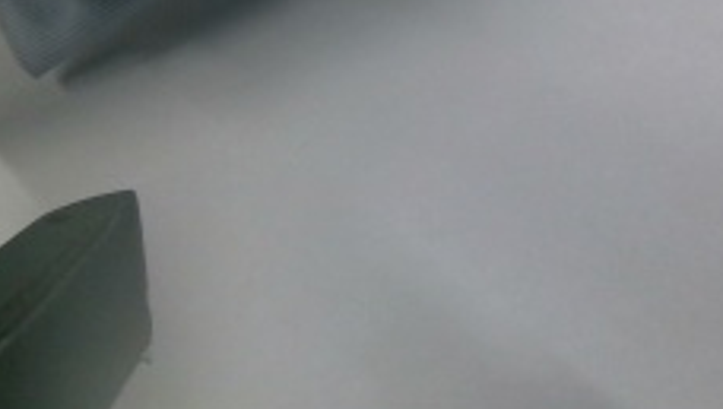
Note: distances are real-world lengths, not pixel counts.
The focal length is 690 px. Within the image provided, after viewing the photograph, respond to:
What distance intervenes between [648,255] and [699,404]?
0.04 meters

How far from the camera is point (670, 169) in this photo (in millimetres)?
169

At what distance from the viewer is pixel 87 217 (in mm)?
85

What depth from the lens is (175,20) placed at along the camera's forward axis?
24.0 centimetres

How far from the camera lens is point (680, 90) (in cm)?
18.4

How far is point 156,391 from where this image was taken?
0.526ft

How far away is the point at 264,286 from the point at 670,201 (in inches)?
3.98

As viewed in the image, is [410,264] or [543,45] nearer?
[410,264]

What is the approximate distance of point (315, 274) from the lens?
0.17m

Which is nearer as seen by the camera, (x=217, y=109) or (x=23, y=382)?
(x=23, y=382)

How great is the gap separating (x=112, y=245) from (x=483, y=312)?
0.310ft

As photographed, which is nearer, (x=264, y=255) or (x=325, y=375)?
(x=325, y=375)

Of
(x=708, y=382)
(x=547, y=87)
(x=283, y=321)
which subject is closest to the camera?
(x=708, y=382)

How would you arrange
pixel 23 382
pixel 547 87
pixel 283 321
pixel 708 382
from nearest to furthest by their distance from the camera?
pixel 23 382, pixel 708 382, pixel 283 321, pixel 547 87

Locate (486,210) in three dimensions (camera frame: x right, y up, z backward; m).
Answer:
(0.032, -0.001, -0.172)

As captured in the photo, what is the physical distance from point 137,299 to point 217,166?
0.11 meters

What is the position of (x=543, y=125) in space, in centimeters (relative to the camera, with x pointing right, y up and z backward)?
(5.0, 2.2, -18.5)

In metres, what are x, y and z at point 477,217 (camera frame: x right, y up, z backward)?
(0.029, -0.003, -0.171)

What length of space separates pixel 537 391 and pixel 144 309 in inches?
3.41

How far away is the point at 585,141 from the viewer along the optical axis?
179 mm

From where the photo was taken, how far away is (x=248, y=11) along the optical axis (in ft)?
0.78

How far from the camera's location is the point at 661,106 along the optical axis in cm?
18.1

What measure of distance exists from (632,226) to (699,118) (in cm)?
4.0
